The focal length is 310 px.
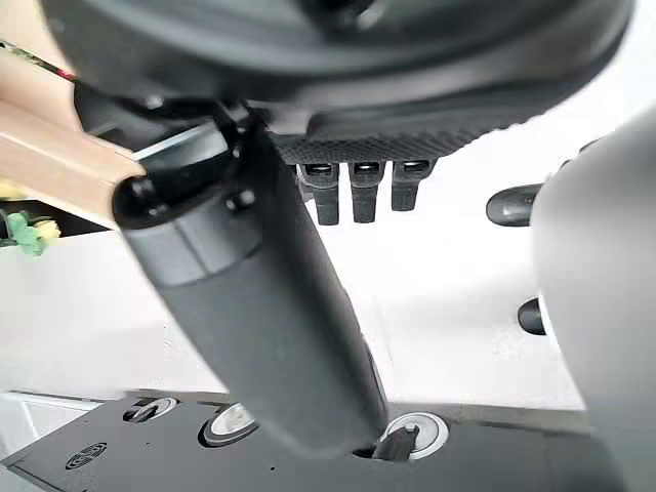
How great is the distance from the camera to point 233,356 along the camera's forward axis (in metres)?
0.064

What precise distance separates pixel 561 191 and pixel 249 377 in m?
0.093

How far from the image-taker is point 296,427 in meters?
0.082

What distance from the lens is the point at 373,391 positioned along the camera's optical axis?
0.308 ft

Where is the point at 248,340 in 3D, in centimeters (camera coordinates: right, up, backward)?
(-1.6, -1.7, -6.2)

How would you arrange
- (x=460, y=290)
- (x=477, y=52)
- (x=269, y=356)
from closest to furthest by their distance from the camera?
(x=477, y=52) < (x=269, y=356) < (x=460, y=290)

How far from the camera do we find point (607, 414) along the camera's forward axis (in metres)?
0.071

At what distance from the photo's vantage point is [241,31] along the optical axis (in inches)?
1.52

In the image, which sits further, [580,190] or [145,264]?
[580,190]

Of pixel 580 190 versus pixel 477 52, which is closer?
pixel 477 52

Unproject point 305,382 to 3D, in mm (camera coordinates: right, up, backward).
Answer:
(-5, -30, -73)

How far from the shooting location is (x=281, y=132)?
0.059 m

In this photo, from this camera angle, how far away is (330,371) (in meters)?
0.075

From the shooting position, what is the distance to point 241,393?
0.072 meters

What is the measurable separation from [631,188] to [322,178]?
0.302ft

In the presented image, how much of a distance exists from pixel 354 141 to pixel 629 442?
3.68 inches

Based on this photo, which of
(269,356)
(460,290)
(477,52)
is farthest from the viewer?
(460,290)

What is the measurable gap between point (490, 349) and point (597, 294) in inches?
20.82

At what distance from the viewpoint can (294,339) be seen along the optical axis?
6.6 cm

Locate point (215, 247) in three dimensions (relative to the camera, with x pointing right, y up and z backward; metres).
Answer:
(-0.019, 0.001, -0.051)

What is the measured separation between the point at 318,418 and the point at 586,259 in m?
0.077

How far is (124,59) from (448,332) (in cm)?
58.0

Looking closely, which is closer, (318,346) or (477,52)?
(477,52)
